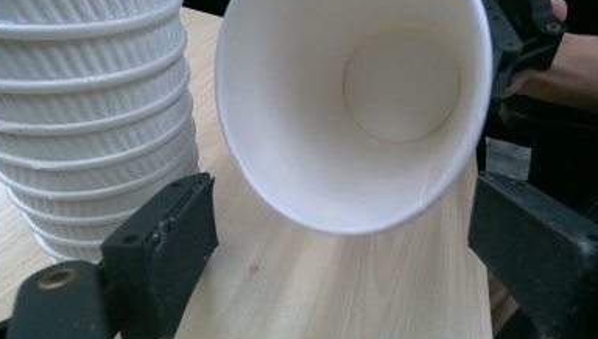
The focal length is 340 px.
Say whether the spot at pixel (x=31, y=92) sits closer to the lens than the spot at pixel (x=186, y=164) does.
yes

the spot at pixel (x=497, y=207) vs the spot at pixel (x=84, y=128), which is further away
spot at pixel (x=84, y=128)

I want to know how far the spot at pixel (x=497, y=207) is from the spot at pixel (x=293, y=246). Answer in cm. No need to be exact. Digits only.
18

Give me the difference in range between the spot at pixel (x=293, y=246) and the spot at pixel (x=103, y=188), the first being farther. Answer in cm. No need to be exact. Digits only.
11

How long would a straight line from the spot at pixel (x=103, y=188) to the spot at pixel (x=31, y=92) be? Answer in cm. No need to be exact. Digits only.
4

